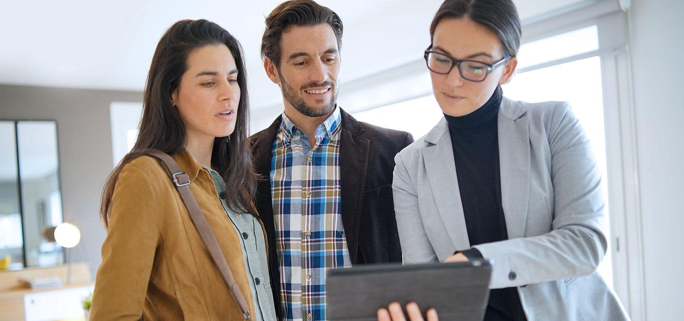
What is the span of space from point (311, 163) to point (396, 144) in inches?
13.5

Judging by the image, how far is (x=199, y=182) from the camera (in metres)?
1.69

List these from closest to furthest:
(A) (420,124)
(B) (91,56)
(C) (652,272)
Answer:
(C) (652,272) < (A) (420,124) < (B) (91,56)

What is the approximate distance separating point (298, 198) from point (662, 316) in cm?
236

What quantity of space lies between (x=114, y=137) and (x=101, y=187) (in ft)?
4.39

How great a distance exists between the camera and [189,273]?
4.87ft

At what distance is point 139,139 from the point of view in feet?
5.48

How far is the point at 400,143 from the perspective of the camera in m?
2.09

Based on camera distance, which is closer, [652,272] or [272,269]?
[272,269]

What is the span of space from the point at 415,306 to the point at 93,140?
771 centimetres

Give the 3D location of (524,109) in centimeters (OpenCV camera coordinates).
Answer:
(49, -14, 145)

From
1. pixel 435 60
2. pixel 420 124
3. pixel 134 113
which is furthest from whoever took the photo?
pixel 134 113

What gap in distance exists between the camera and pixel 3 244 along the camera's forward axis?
6.86 metres

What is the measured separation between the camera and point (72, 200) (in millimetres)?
7527

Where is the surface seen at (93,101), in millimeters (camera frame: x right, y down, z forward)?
(-3615, -858, 7773)

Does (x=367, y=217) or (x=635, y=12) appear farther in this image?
(x=635, y=12)

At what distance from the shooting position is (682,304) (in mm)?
2738

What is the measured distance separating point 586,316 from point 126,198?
1.20 meters

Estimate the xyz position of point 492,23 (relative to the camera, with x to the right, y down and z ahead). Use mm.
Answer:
(383, -348, 1362)

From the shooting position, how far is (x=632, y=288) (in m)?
3.45

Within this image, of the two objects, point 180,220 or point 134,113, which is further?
point 134,113

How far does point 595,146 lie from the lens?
12.1 ft

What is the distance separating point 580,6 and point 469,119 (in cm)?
262
